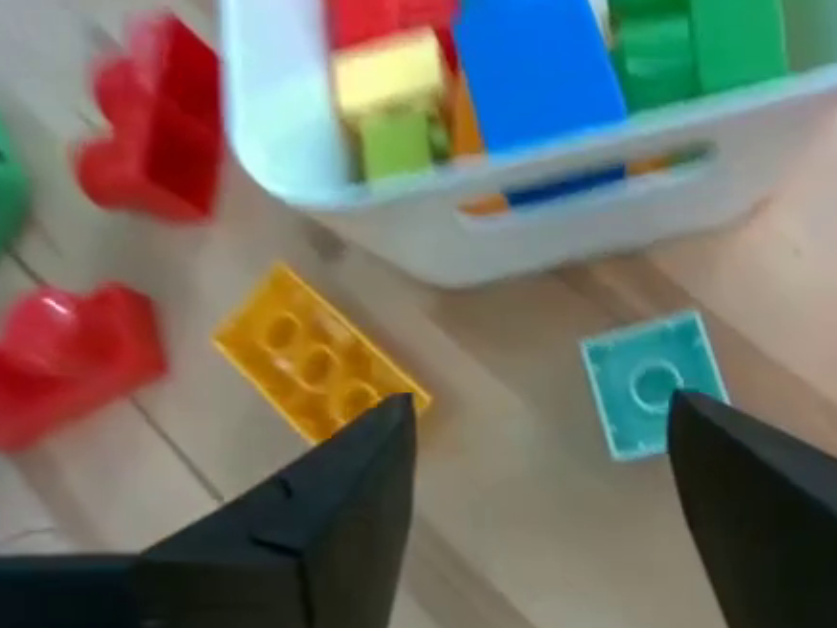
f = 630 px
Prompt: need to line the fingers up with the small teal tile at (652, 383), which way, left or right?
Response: Right.

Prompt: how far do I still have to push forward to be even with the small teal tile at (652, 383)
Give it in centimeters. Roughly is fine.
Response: Approximately 5cm.

